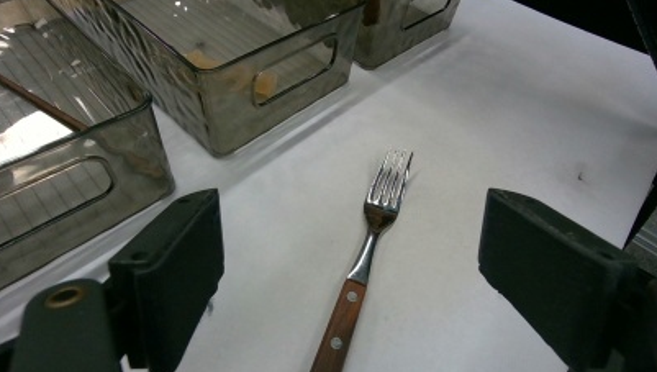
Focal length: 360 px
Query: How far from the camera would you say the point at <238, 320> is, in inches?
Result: As far as I can tell, the point at <238, 320> is 7.6 inches from the camera.
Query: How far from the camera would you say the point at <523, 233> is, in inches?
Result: As far as I can tell, the point at <523, 233> is 3.2 inches from the camera.
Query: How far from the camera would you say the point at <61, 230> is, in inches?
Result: As far as I can tell, the point at <61, 230> is 7.4 inches from the camera.
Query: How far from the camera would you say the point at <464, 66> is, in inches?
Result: As far as I can tell, the point at <464, 66> is 14.6 inches from the camera.
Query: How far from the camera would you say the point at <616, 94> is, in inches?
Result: As far as I can tell, the point at <616, 94> is 14.7 inches from the camera.
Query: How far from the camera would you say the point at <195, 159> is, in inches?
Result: As far as I can tell, the point at <195, 159> is 10.1 inches from the camera.
